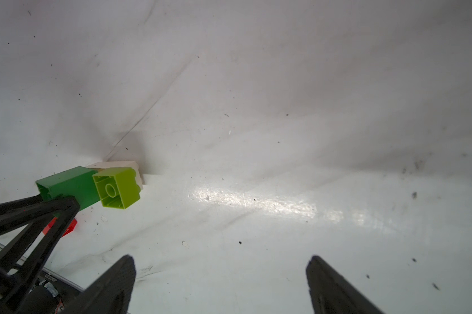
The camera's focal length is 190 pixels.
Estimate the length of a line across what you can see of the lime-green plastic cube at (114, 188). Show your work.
Real span ≈ 3.8 cm
Endpoints: (98, 194), (135, 182)
Apparent span = sqrt((135 - 98)^2 + (194 - 182)^2) = 39 px
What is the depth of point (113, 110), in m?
0.197
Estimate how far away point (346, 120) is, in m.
0.119
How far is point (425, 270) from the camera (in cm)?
12.6
